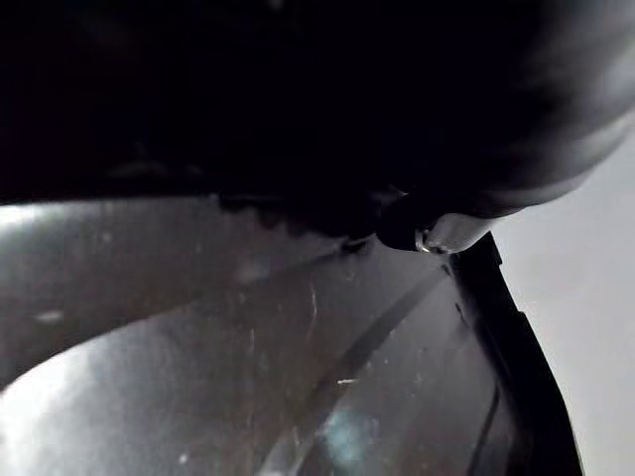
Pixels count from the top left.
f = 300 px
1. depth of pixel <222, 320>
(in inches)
It's roughly 3 inches from the lens.
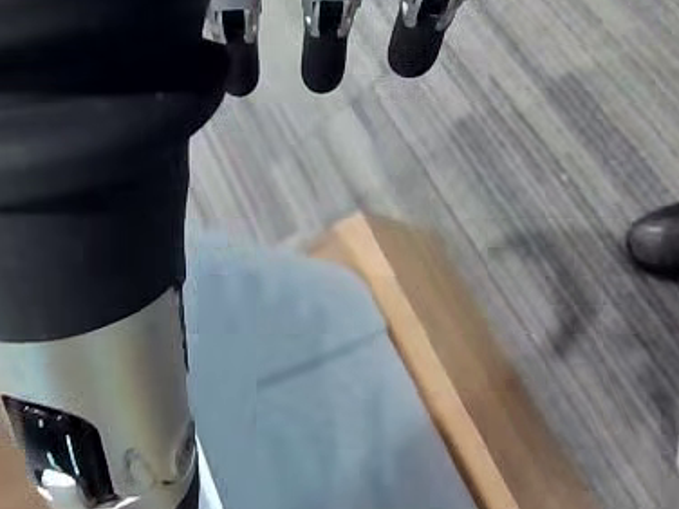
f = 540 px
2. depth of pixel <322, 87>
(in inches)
It's roughly 7 inches from the lens.
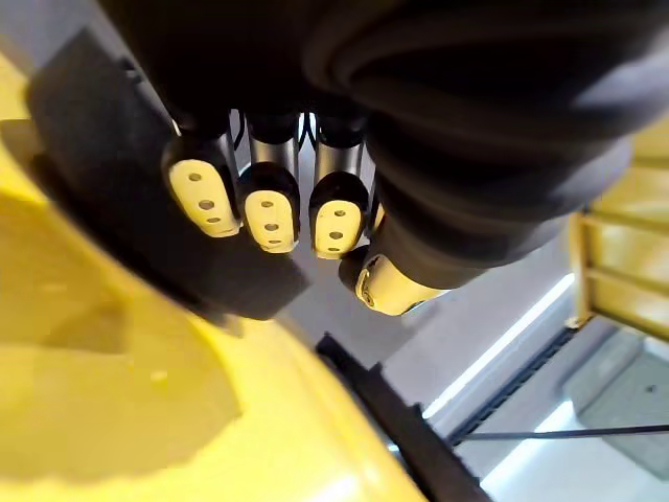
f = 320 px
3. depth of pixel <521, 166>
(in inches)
It's roughly 2 inches from the lens.
